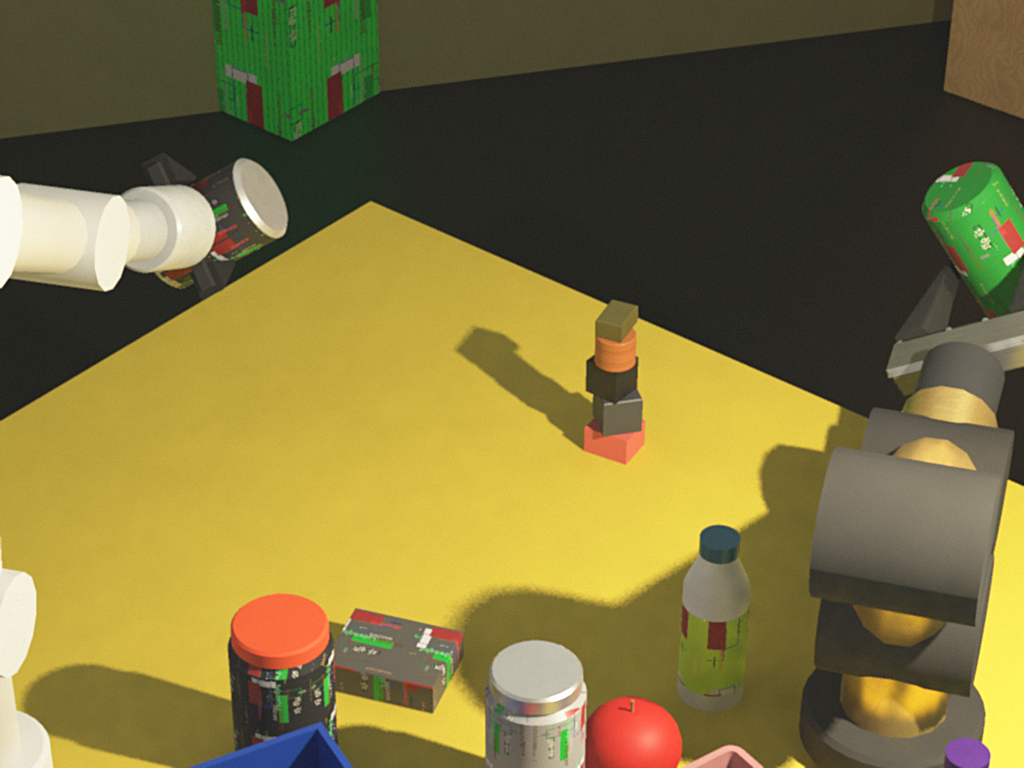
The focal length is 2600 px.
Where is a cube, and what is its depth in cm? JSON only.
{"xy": [610, 381], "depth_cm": 216.0}
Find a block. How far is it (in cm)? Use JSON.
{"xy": [616, 321], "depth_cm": 213.4}
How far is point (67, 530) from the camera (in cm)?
212.0
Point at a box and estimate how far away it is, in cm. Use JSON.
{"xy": [396, 659], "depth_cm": 195.2}
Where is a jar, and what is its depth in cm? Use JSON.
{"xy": [535, 708], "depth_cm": 175.8}
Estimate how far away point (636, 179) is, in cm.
418.0
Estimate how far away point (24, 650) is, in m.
1.802
